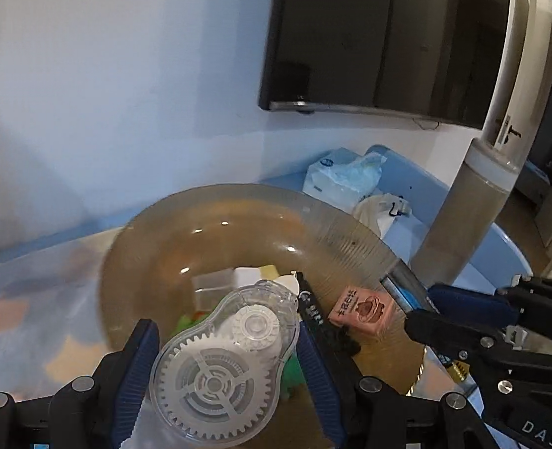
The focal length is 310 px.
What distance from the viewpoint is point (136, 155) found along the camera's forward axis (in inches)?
13.24

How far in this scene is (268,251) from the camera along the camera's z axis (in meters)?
0.322

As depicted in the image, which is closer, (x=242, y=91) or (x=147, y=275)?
(x=147, y=275)

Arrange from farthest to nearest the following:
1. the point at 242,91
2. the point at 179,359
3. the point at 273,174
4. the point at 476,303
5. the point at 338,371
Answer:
the point at 273,174 → the point at 242,91 → the point at 476,303 → the point at 179,359 → the point at 338,371

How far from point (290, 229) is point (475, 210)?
22.7 centimetres

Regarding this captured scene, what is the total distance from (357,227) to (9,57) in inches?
15.85

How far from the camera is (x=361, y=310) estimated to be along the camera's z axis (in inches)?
10.48

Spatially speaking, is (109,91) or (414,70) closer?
(109,91)

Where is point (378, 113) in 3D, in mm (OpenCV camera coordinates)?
(154, -162, 412)

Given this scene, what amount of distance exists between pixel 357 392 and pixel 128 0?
1.168 ft

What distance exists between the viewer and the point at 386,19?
1.046ft

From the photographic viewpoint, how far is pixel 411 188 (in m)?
0.527

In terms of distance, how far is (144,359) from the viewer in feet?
0.286

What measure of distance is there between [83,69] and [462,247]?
0.468 metres

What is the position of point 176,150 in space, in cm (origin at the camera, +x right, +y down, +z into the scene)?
(-12.5, -9.7, 37.1)

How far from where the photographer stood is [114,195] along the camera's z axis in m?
0.344

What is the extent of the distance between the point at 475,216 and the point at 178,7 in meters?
0.407

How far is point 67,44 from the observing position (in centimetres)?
21.0

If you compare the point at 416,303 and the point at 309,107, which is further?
the point at 309,107

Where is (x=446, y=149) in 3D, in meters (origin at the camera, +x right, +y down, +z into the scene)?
(0.644, -0.282, 0.996)

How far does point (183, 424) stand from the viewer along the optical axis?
0.295 ft

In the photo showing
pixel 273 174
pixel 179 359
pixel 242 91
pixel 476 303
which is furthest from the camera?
pixel 273 174

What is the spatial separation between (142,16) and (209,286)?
0.287 metres
